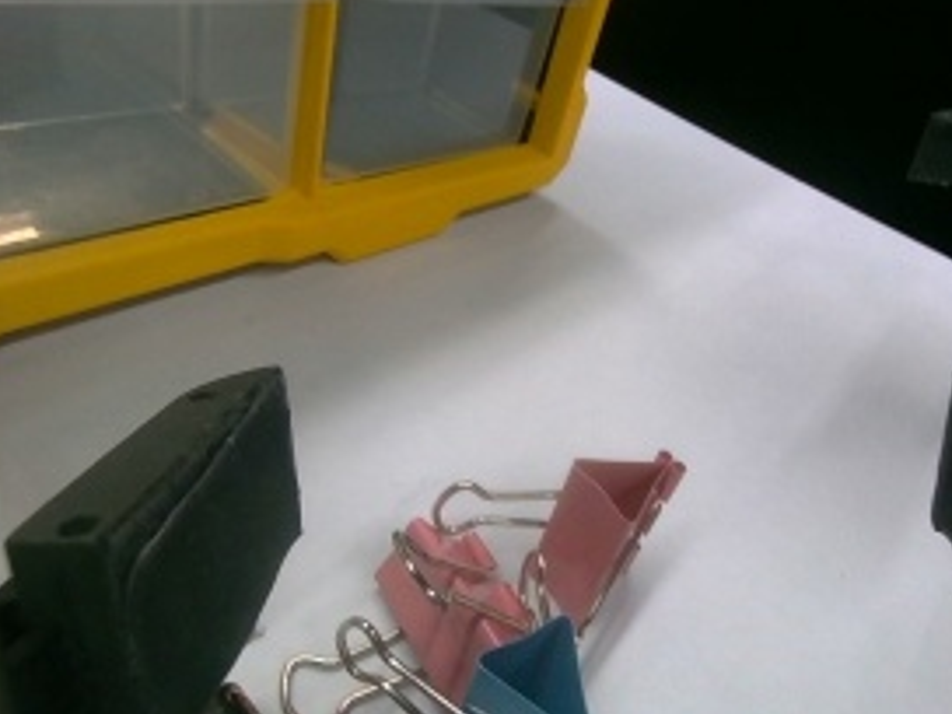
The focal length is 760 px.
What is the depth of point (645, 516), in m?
0.170
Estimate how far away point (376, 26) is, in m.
0.241
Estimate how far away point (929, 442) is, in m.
0.289
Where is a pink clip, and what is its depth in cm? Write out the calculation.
Pixel: (617, 491)
Endpoints: (550, 597), (633, 463)
Span in pixels = sqrt((633 - 550)^2 + (597 - 463)^2) = 158 px
Physical span ≈ 3.9 cm
Depth = focal length * physical span / span in pixels = 760 * 3.9 / 158 = 18.8 cm
